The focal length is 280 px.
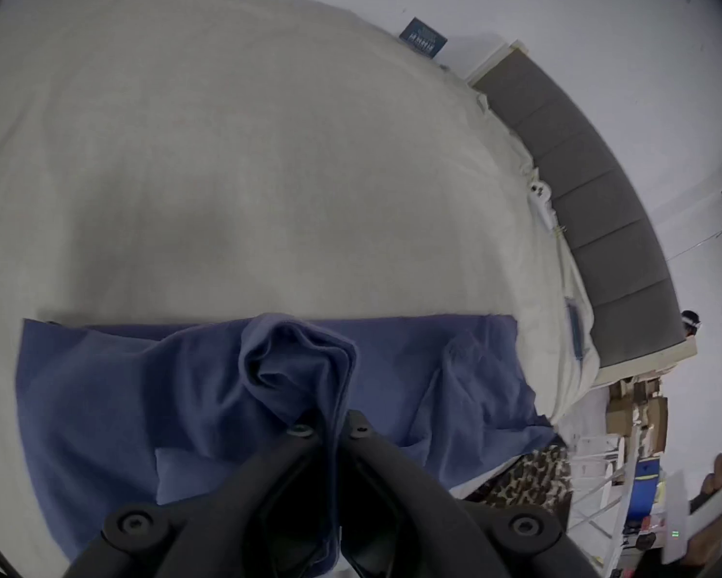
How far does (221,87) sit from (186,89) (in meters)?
0.038

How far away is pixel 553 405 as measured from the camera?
1.286 feet

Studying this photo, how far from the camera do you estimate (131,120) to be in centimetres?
14.5

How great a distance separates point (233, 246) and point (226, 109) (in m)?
0.149

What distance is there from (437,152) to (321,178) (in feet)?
0.809

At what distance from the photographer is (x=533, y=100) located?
0.672 m

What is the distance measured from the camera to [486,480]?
0.884ft

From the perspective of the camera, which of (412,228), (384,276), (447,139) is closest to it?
(384,276)

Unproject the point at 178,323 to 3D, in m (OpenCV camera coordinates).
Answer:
(-0.108, 0.021, 0.138)

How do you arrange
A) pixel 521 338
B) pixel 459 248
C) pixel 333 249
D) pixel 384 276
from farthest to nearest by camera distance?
pixel 521 338 > pixel 459 248 > pixel 384 276 > pixel 333 249

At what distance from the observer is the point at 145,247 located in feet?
0.450

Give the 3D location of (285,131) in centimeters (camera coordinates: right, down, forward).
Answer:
(-7.1, -15.5, 23.4)

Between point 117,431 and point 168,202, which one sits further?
point 168,202

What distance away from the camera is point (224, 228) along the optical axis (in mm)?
173

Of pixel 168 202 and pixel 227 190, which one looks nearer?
pixel 168 202

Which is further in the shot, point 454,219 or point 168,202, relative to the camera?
point 454,219

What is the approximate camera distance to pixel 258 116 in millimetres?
222

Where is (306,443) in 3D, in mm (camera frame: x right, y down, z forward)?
(-17, 51, 80)

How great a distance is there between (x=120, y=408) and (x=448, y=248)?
0.334 meters

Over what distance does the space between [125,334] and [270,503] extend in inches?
5.21

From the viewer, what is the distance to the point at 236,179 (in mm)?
190

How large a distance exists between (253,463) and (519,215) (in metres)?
0.608

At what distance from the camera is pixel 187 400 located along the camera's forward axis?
0.362ft
